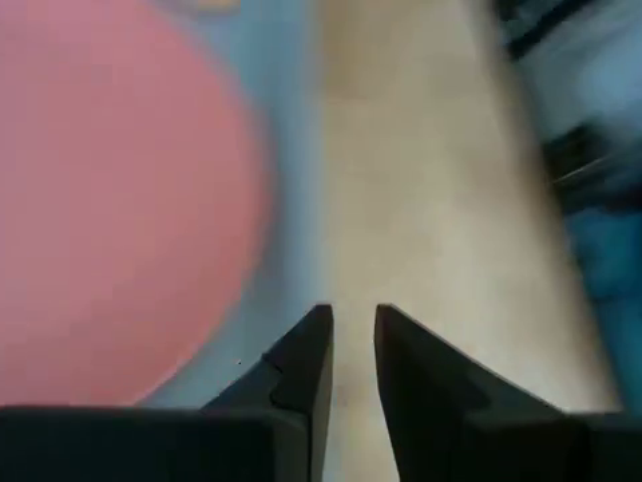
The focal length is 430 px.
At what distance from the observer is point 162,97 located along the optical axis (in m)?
0.210

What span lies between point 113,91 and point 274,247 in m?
0.105

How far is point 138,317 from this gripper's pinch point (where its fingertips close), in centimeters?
8.9

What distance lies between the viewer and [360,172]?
0.885 ft

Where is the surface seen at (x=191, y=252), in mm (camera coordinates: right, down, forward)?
(-54, 5, 180)

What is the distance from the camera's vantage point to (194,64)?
222 mm

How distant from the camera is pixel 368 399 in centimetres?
20.4

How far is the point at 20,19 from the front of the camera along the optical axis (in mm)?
192

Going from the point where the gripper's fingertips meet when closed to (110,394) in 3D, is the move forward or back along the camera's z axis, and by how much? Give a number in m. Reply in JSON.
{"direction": "forward", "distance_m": 0.030}

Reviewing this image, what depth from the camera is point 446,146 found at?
33.1cm

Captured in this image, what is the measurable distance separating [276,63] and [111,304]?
178 mm

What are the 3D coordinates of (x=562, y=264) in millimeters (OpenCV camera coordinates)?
(191, 19, 346)

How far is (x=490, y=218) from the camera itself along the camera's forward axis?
0.321 metres

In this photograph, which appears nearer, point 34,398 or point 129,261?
point 34,398

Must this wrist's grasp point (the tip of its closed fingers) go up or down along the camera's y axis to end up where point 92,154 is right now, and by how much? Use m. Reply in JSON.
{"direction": "up", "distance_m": 0.057}

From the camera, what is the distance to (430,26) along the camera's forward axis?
405 millimetres

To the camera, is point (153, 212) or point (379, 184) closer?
point (153, 212)

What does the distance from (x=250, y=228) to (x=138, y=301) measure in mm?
57

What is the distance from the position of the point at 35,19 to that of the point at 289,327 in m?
0.184

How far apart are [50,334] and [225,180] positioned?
96 millimetres

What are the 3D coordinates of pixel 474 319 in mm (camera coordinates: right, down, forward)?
(93, 48, 265)

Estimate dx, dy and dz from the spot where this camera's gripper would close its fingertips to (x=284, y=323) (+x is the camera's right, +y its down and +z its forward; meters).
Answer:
(-0.023, 0.016, 0.082)

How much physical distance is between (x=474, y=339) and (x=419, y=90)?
0.199 m

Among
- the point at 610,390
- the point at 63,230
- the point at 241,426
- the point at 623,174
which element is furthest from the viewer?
the point at 623,174

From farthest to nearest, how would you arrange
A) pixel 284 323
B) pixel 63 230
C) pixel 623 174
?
1. pixel 623 174
2. pixel 284 323
3. pixel 63 230

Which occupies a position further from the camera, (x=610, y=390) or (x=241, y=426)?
(x=610, y=390)

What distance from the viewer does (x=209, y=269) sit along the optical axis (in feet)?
0.579
